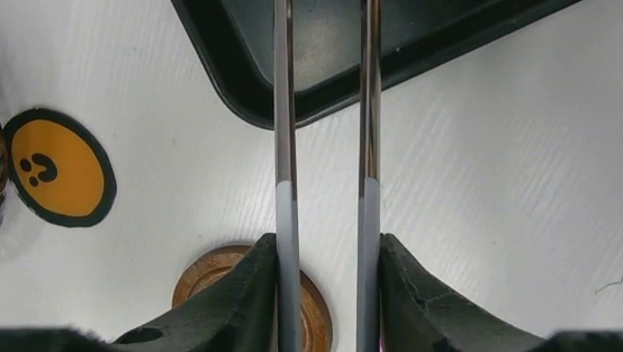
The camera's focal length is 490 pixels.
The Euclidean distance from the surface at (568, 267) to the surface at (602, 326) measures 39 mm.
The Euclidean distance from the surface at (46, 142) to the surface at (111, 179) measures 53 mm.
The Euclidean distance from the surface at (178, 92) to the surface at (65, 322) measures 212 mm.
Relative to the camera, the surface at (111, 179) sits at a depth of 324 mm.
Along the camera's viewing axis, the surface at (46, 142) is 332 mm out.
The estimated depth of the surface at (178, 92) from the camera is 292 mm.
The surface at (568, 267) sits 249 mm from the camera.
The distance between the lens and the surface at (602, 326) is 251 mm.
